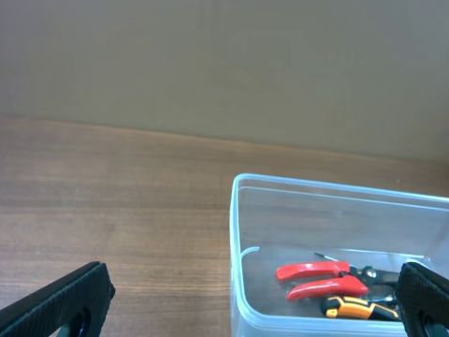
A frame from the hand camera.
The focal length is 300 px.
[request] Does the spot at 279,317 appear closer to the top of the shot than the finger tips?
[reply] No
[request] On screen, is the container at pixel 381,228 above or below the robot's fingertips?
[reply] Above
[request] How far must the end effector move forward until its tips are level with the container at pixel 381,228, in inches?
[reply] 10.3 in
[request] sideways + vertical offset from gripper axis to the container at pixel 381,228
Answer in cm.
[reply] Right 16.9 cm, down 17.9 cm
